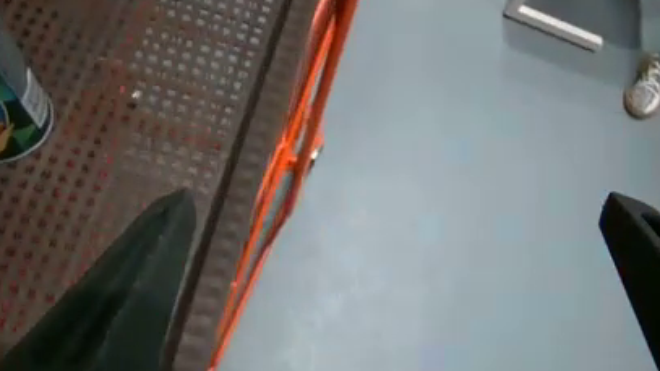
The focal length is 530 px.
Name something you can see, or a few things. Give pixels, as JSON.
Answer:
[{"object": "orange-framed cart", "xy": [310, 123]}]

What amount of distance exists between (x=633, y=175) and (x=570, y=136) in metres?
0.205

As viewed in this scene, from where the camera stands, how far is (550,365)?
1.123 meters

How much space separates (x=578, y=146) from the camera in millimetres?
1383

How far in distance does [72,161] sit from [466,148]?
1082mm

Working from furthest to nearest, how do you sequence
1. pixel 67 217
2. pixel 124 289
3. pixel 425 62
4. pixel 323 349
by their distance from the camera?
pixel 425 62
pixel 323 349
pixel 67 217
pixel 124 289

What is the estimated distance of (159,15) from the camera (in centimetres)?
41.5

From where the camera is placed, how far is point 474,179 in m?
1.277

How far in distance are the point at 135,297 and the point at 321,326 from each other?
39.77 inches

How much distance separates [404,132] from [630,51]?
0.835 m

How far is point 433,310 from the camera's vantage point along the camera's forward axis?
3.682 ft

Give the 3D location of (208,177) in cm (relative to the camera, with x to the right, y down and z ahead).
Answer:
(-8.2, -0.5, 36.7)

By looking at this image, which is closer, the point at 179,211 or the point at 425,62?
the point at 179,211

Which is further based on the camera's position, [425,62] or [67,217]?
[425,62]

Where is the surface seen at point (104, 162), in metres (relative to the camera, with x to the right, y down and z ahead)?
(-0.147, -0.015, 0.358)

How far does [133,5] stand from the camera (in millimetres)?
414

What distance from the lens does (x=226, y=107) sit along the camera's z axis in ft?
1.286

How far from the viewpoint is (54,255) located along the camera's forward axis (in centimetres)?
33.0
